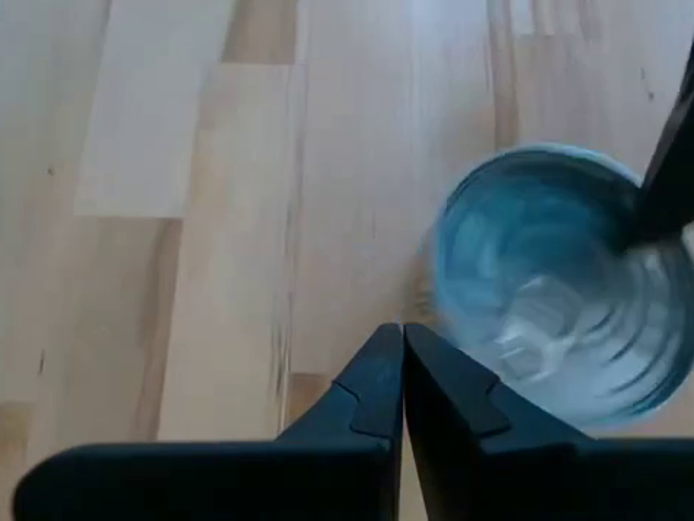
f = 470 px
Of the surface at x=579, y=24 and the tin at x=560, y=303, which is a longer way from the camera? The surface at x=579, y=24 is the more distant one.
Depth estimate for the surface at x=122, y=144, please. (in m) Approximately 0.191 m.
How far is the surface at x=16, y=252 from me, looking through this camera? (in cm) 17.9 cm from the camera.
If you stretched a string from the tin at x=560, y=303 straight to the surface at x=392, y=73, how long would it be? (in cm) Best guess: 11.5 cm.
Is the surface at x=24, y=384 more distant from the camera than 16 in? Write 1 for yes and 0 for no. 0
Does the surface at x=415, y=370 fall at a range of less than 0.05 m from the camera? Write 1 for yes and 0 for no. 0
